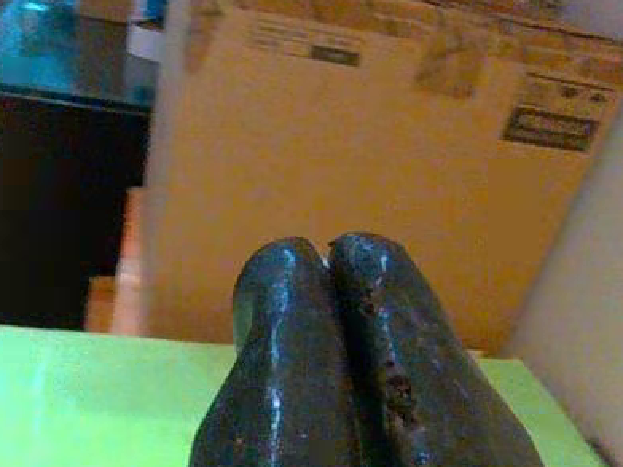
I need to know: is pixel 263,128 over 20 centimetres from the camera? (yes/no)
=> Yes
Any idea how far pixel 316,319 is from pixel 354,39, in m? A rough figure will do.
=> 0.36 metres
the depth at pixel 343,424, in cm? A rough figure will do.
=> 6 centimetres
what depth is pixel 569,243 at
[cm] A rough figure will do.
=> 52 centimetres
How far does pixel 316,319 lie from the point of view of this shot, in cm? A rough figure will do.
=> 7 centimetres
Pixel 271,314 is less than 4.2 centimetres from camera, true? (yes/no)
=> No
